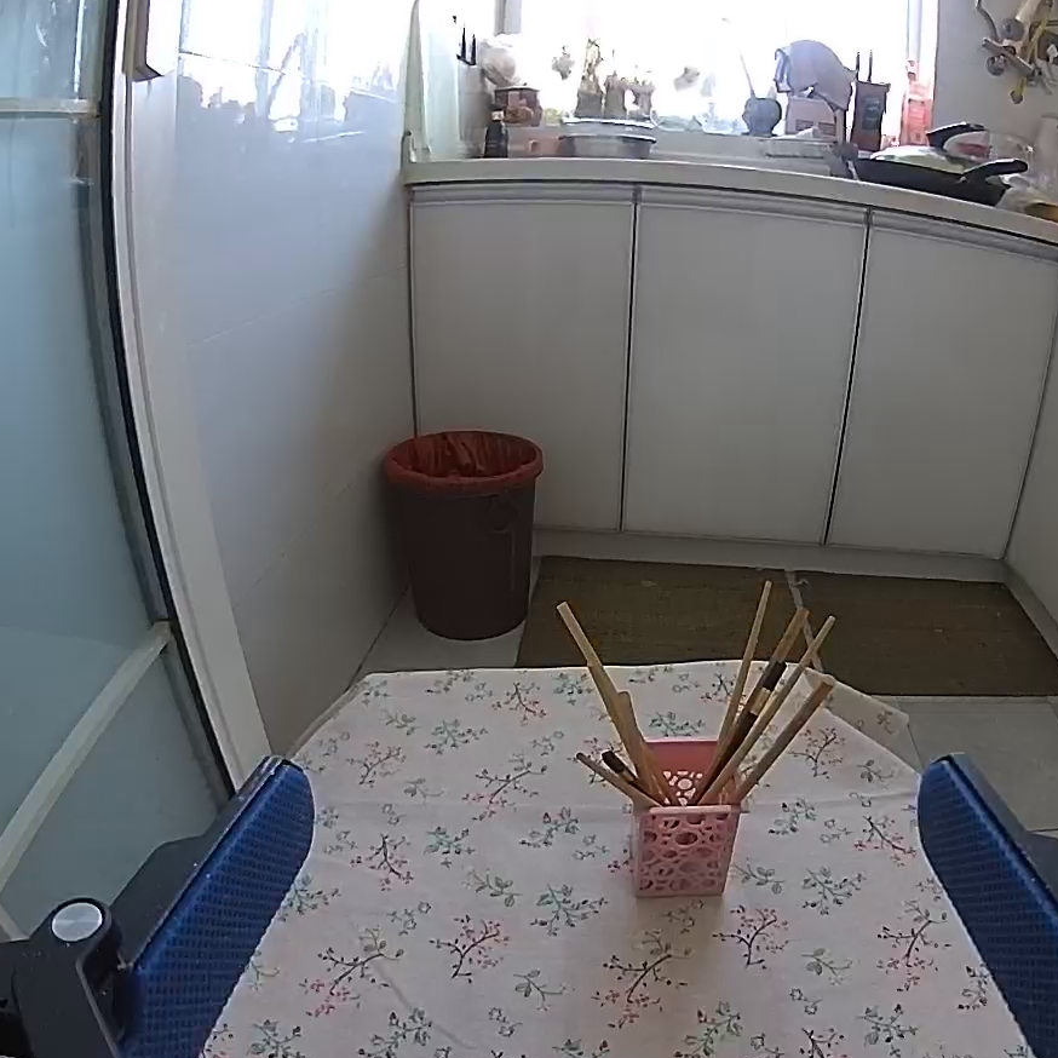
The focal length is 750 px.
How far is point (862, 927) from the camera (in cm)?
48.2
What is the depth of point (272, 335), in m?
0.78
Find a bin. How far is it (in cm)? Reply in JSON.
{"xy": [461, 490], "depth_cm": 110.0}
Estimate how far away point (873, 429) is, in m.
1.31
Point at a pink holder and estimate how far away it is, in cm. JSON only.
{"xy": [683, 845], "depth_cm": 48.7}
